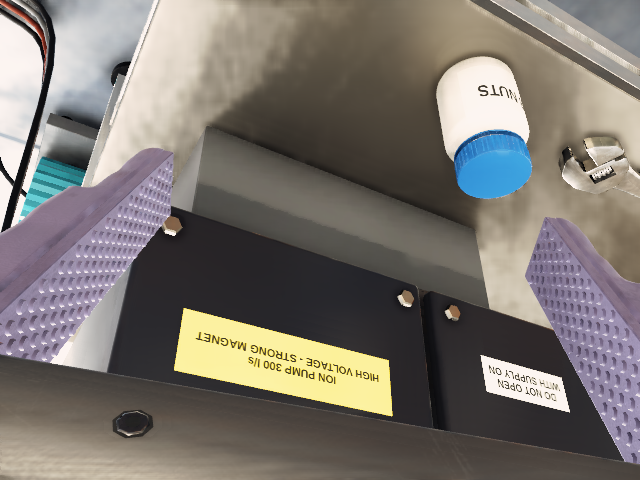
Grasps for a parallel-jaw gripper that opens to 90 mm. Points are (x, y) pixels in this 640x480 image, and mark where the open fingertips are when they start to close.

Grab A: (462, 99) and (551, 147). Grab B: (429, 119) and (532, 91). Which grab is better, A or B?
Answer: A

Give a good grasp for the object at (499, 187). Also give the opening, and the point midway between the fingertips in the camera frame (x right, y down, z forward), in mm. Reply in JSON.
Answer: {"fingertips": [[433, 154], [542, 126]], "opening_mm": 78, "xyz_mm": [120, -72, 426]}

